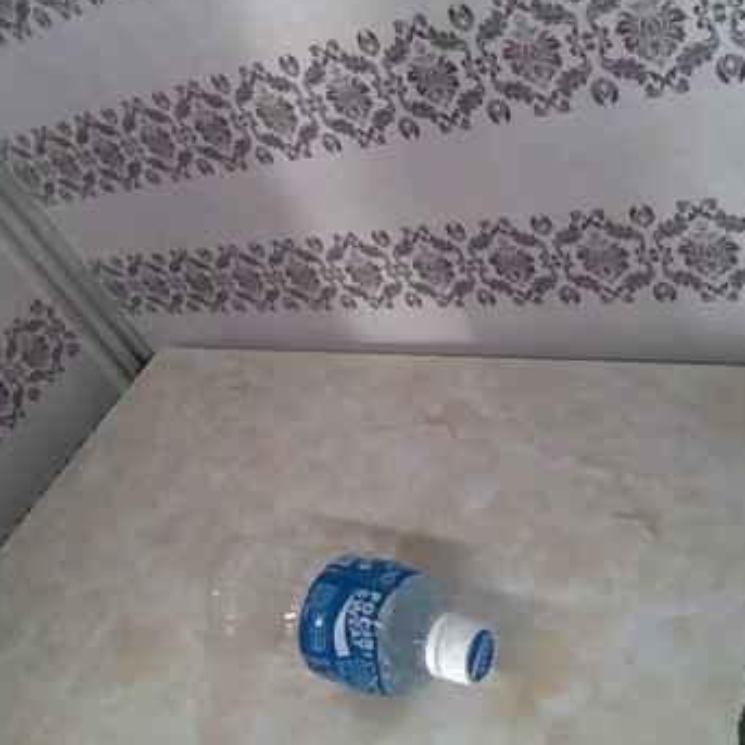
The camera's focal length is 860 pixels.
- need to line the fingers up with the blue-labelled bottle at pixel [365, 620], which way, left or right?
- right
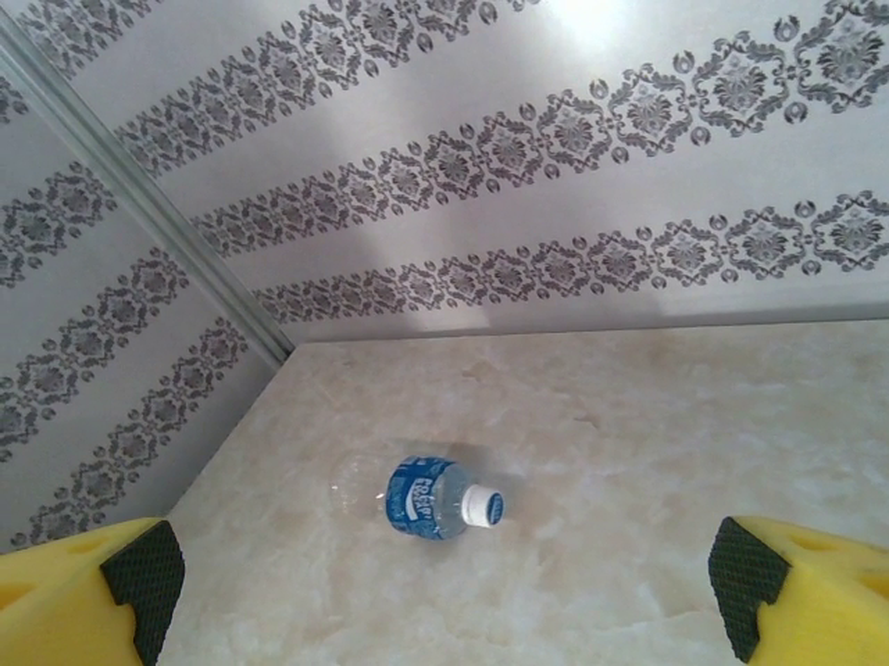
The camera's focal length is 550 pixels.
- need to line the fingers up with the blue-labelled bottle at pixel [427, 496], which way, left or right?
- left
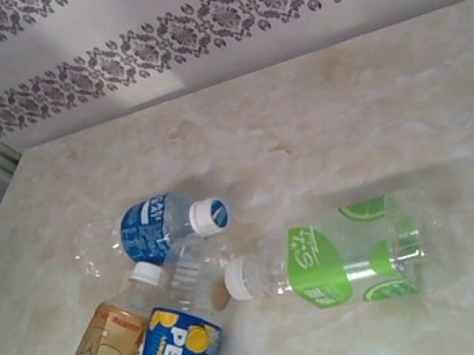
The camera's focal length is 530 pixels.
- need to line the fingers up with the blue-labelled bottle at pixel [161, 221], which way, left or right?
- left
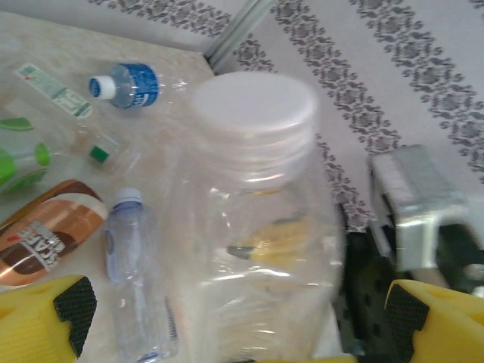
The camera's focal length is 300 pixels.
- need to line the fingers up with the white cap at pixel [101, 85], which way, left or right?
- left
